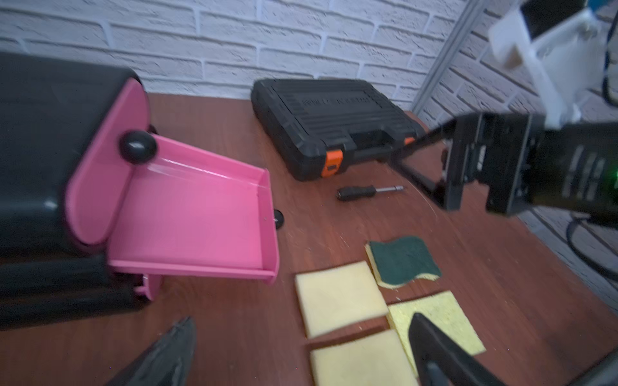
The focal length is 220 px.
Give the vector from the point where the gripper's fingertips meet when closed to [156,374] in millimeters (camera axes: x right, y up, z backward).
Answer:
(-47, -1, 27)

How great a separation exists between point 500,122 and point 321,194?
29.1 cm

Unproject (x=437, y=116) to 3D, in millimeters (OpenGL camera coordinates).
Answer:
(459, 266, -743)

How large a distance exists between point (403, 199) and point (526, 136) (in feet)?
1.06

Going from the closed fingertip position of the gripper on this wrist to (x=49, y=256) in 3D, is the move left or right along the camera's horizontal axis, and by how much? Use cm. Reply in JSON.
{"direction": "left", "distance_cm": 17.3}

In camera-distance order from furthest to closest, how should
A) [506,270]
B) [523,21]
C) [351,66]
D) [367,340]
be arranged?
[351,66] > [506,270] > [367,340] > [523,21]

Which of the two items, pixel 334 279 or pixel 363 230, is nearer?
pixel 334 279

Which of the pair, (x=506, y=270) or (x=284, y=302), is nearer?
(x=284, y=302)

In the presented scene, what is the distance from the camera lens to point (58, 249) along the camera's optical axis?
0.458 ft

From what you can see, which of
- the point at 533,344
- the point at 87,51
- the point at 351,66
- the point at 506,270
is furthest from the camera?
the point at 351,66

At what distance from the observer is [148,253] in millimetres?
226

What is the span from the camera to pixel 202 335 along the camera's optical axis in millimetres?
248

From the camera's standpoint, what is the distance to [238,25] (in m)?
0.50

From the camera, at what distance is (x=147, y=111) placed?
24.6 cm

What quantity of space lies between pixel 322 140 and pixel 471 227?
0.37 m

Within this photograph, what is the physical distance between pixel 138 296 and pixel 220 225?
10.6 cm

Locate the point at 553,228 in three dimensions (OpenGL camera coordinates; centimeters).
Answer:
(57.9, -6.3, -50.3)

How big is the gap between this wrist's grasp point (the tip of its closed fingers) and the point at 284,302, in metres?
0.21

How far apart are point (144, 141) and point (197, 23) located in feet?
1.43

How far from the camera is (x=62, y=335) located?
0.730 feet

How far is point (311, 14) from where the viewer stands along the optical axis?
20.75 inches

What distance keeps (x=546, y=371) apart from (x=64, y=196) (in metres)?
0.58

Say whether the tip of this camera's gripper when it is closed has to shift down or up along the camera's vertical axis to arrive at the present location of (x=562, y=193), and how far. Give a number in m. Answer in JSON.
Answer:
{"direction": "up", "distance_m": 0.054}

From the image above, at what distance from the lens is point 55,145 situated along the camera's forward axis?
0.487 ft

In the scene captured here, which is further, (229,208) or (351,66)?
(351,66)

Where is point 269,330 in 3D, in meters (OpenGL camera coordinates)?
(-0.042, -0.150, -0.265)

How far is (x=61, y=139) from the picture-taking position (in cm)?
15.3
